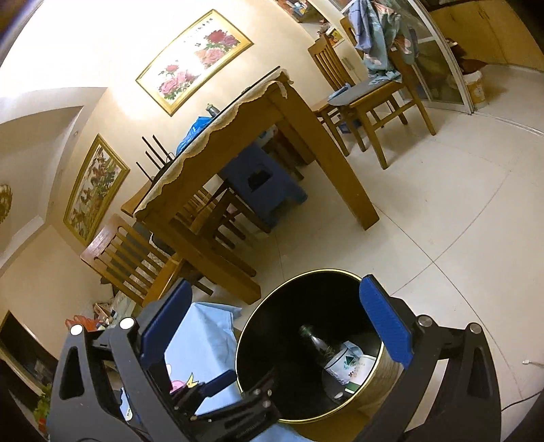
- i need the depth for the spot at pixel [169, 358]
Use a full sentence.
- Looking through the camera, the spot at pixel [169, 358] is about 35.3 centimetres away.
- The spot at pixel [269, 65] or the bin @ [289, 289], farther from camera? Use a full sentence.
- Checking the spot at pixel [269, 65] against the bin @ [289, 289], the farther from the camera turns out to be the spot at pixel [269, 65].
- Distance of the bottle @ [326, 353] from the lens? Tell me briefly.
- The depth of the bottle @ [326, 353] is 33.0 centimetres.
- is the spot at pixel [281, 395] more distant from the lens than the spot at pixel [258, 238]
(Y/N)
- N.
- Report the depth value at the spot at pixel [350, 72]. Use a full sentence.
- Seen from the camera, the spot at pixel [350, 72] lies at a depth of 152.7 centimetres.
